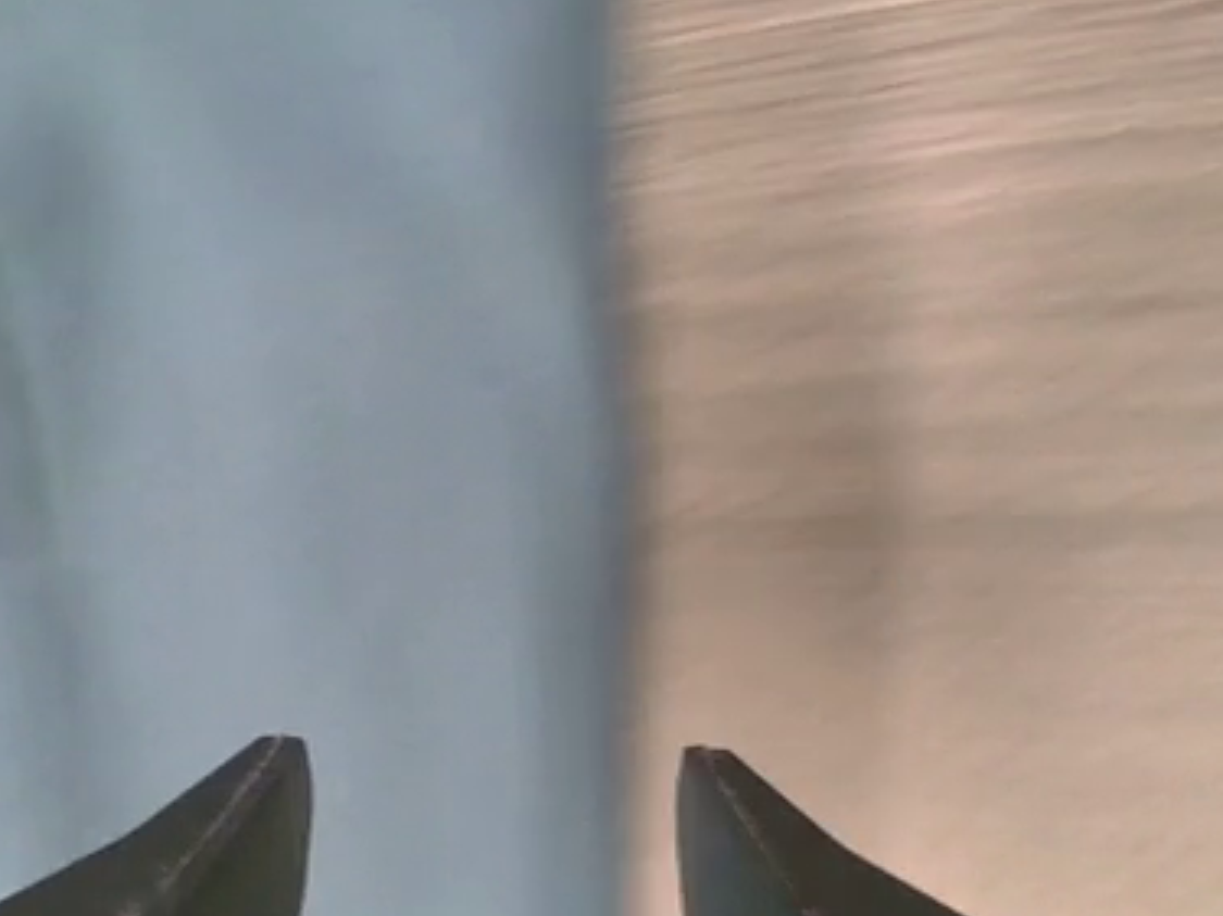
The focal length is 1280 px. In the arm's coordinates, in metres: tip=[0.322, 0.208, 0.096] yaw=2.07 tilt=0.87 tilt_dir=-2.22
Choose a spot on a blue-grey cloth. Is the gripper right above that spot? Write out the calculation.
Blue-grey cloth: at (125, 197)
Where the gripper would land: (689, 681)
Error right in the image ≈ -0.116 m
Error up in the image ≈ 0.090 m
Image right, in the arm's axes = (cos(yaw), sin(yaw)) = (cos(2.07), sin(2.07)) = (-0.479, 0.878)
Image up, in the arm's axes = (-sin(yaw), cos(yaw)) = (-0.878, -0.479)
Move = error right × image right + error up × image up = -0.116 × (-0.479, 0.878) + 0.090 × (-0.878, -0.479) = (-0.023, -0.145) m
Goal = tip + move = (0.322, 0.208) + (-0.023, -0.145) = (0.299, 0.063) m
Distance to move = √((-0.023)² + (-0.145)²) = 0.147 m
Lined up (within 0.02 m)? 0.147 ≥ 0.02, so no
